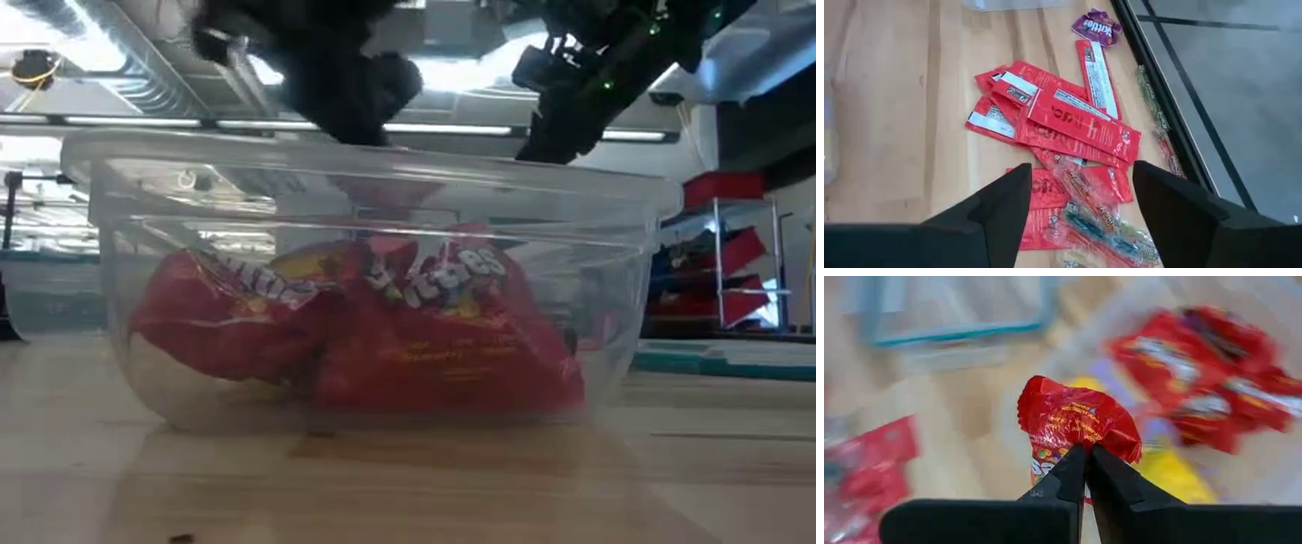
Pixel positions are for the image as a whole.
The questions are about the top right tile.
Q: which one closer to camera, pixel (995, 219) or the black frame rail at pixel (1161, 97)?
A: pixel (995, 219)
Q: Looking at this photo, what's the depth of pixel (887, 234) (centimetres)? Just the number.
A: 3.4
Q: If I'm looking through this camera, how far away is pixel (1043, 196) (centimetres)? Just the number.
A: 26.8
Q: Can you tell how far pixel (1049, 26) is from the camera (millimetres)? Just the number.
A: 400
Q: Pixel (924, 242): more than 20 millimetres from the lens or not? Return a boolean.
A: True
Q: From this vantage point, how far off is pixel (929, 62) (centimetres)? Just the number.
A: 31.5
